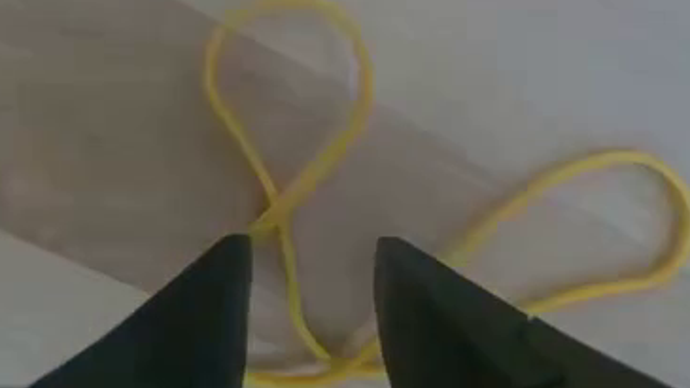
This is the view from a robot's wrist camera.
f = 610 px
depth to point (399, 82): 102 mm
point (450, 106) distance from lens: 105 mm
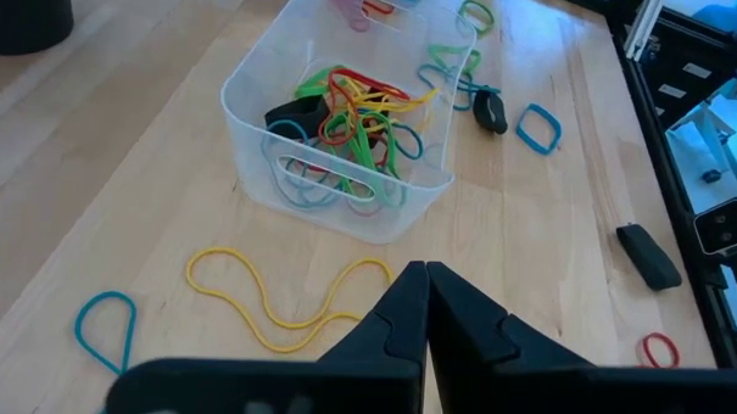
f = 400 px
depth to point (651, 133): 454 mm
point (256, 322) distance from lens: 231 mm
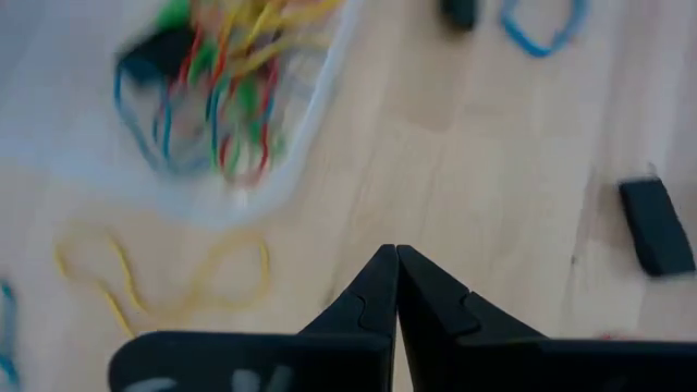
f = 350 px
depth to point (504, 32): 239 mm
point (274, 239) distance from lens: 219 mm
